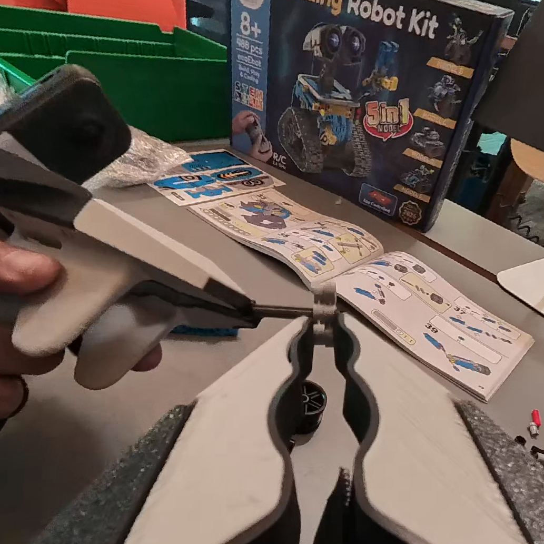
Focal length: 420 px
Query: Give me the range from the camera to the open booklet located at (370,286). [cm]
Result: Approx. 39.5 cm.
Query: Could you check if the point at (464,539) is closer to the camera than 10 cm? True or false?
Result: True.
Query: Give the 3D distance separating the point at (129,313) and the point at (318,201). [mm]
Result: Approx. 428 mm.
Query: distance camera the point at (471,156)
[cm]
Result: Approx. 196.7 cm.
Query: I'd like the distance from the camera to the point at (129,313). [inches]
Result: Approx. 7.4 in.
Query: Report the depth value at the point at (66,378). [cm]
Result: Approx. 27.7 cm.
